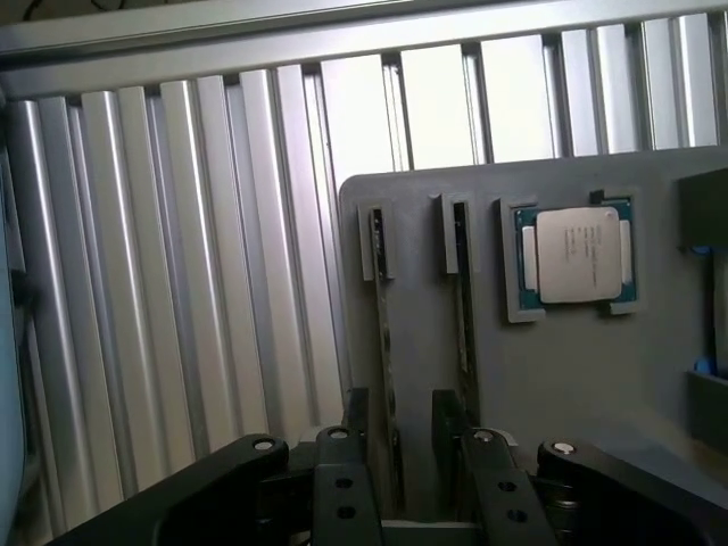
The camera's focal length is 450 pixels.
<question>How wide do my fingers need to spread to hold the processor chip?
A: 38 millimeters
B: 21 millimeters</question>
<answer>A</answer>
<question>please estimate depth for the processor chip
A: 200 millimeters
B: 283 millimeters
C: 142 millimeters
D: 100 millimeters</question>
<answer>A</answer>
